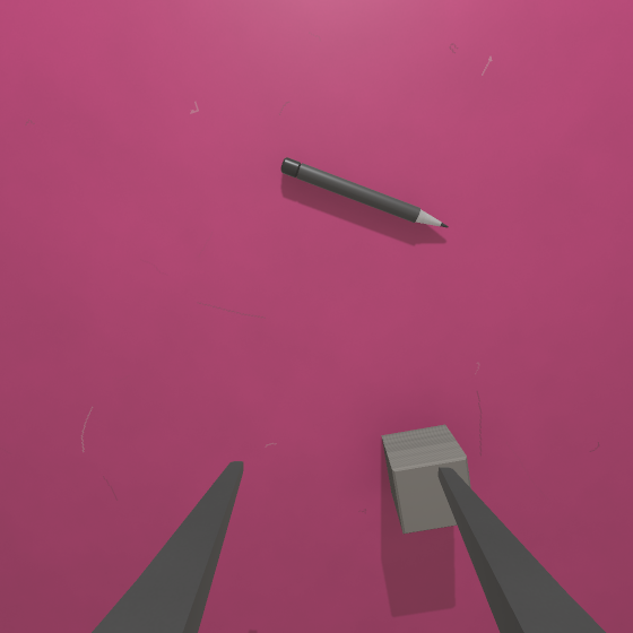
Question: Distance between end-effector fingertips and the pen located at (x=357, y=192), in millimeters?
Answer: About 126 millimeters.

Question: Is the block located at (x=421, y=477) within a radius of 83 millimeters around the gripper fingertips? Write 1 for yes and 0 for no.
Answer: 1

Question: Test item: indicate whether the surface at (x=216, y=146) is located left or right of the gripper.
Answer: Left.

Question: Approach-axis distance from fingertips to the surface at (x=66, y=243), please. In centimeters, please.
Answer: About 6.5 centimeters.

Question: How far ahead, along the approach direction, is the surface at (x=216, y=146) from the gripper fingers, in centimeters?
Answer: About 6.8 centimeters.

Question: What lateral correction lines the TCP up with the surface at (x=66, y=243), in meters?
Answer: Left: 0.140 meters.

